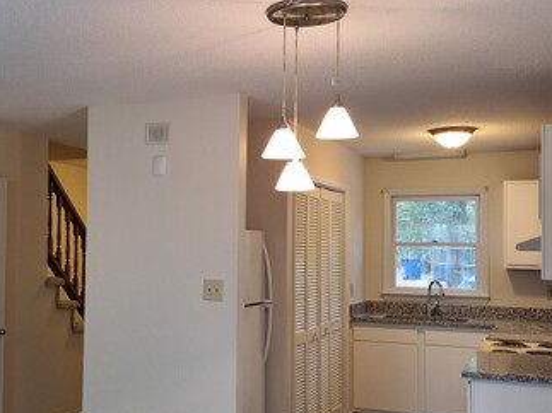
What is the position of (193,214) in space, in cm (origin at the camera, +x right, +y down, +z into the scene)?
(-47, 4, 425)

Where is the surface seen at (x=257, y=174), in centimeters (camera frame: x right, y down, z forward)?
(-13, -21, 509)

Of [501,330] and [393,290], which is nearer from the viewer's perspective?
[501,330]

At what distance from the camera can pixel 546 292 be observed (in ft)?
22.4

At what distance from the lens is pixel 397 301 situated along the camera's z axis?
7265 mm

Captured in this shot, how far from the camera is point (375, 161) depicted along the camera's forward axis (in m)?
7.34

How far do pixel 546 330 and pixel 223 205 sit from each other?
308 cm

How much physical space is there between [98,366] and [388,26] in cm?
266

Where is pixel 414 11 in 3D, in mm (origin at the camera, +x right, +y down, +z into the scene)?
(504, -726, 2876)

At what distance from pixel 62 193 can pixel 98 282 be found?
230 cm

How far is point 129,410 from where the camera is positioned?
4.34 m

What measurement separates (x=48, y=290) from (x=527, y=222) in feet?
13.3

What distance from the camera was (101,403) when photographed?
4396 millimetres

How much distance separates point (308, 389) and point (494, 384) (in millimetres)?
2002

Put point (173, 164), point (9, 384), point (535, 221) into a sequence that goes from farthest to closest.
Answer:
point (535, 221)
point (9, 384)
point (173, 164)

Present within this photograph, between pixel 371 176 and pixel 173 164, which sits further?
pixel 371 176

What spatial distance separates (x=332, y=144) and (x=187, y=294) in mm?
2364

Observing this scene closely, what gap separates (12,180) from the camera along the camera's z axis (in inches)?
207

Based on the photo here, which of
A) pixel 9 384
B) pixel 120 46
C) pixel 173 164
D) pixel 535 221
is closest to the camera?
pixel 120 46

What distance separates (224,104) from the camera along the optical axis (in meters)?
4.23

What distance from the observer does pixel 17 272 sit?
5278 millimetres

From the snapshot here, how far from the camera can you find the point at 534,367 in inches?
152

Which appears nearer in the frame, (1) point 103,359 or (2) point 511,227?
(1) point 103,359
